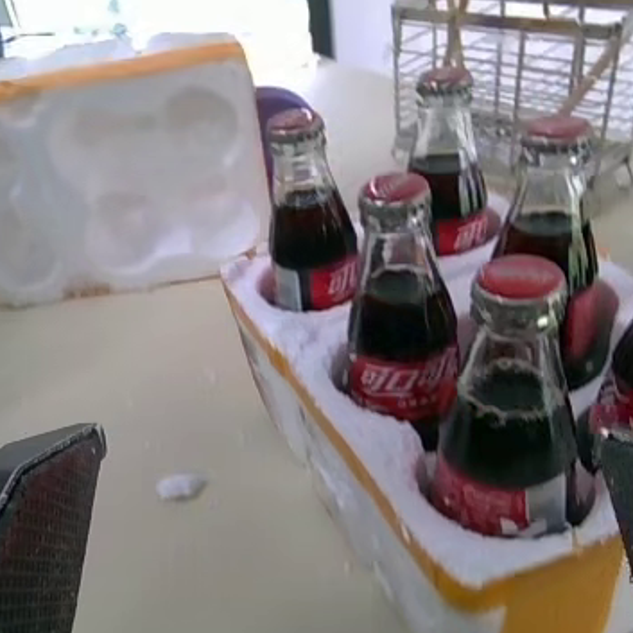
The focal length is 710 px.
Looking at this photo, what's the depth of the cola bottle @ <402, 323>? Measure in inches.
11.5 in
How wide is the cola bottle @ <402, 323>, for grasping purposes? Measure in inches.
1.7 in
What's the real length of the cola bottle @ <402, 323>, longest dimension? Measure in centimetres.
10.3 cm
